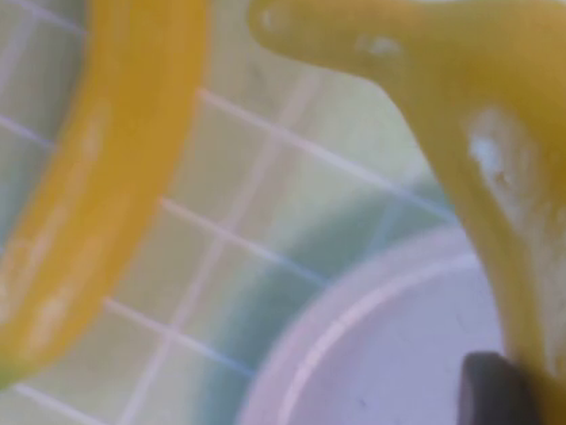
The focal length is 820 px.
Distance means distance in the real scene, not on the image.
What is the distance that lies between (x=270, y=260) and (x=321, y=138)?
0.157ft

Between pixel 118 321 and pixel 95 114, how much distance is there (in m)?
0.078

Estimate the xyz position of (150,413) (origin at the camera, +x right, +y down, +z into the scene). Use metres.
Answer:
(-0.048, 0.073, 0.297)

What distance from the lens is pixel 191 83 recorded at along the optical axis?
28.0cm

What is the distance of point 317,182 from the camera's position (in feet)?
0.974

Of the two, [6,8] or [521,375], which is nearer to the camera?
[521,375]

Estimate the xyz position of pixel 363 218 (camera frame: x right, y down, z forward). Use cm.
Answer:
(2.9, 0.2, 29.4)

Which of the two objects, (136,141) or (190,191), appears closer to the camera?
(136,141)

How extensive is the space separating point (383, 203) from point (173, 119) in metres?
0.079

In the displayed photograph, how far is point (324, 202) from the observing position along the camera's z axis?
0.296m

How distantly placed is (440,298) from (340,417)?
5.6cm

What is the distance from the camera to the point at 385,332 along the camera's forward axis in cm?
29.0

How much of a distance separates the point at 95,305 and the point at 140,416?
5.1 centimetres

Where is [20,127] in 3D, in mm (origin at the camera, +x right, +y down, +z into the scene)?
(-95, -30, 310)

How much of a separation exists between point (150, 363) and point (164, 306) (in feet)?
0.069

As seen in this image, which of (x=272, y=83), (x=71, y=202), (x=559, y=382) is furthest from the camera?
(x=272, y=83)

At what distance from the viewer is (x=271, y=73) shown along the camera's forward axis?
0.302 meters

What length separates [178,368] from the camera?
0.975 feet

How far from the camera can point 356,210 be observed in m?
0.294

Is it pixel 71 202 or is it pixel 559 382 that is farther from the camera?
pixel 71 202

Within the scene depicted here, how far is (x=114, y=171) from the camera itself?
0.267 meters

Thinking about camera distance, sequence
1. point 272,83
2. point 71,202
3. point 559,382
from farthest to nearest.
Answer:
1. point 272,83
2. point 71,202
3. point 559,382

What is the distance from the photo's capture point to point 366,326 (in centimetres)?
28.9
